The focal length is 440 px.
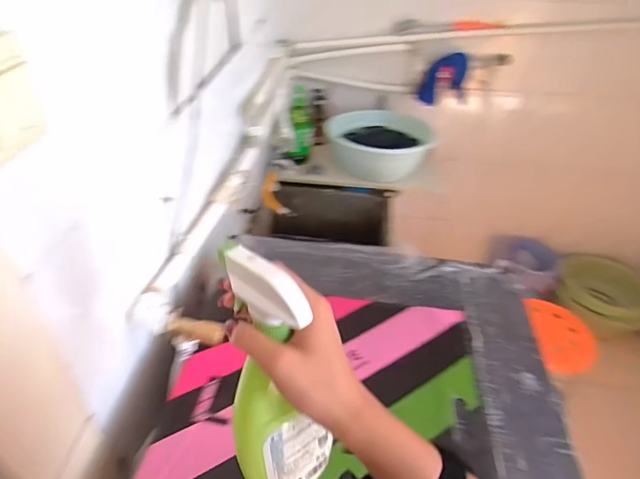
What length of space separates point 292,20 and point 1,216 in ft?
4.272

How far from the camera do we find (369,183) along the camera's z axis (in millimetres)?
1552

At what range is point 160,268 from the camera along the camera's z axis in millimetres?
697

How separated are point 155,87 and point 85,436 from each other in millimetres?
514

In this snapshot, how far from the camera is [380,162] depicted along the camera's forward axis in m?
1.510

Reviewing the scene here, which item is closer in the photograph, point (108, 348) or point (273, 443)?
point (273, 443)

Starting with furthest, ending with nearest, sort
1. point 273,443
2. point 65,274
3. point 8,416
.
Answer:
point 65,274 > point 8,416 > point 273,443

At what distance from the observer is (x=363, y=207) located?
146.5 cm

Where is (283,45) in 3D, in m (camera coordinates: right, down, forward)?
(-0.127, -0.651, 1.520)

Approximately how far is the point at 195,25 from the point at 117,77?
175 mm

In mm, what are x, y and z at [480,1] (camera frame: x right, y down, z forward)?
(502, -747, 1478)

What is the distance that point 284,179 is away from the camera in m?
1.495

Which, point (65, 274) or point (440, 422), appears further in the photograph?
point (440, 422)

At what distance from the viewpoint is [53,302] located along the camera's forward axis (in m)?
0.475

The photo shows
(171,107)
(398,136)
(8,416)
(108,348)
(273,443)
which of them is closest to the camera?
(273,443)

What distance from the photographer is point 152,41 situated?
2.214 feet

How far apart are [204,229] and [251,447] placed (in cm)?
55.3

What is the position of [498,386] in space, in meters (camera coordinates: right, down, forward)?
(0.265, 0.221, 0.679)

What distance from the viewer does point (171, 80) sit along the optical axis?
71.0 centimetres

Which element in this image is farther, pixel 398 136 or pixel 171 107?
pixel 398 136

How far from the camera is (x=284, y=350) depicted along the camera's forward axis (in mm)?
289

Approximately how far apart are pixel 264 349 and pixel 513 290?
0.682m

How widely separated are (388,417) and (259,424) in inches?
3.88
